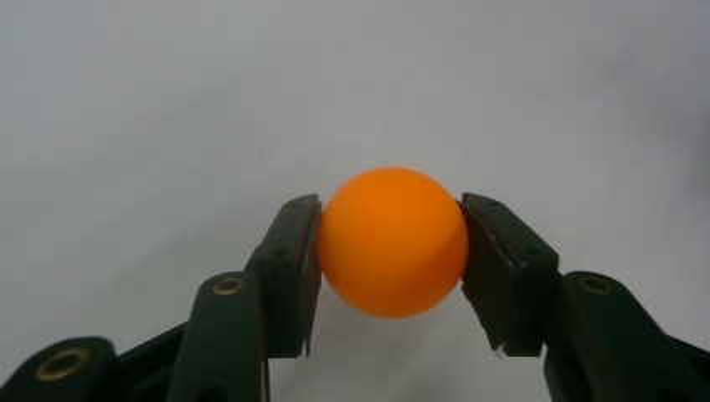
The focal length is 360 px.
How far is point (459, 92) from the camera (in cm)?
21.0
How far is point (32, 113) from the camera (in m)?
0.152
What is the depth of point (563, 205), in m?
0.188
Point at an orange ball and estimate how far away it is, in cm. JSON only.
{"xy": [392, 237], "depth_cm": 7.1}
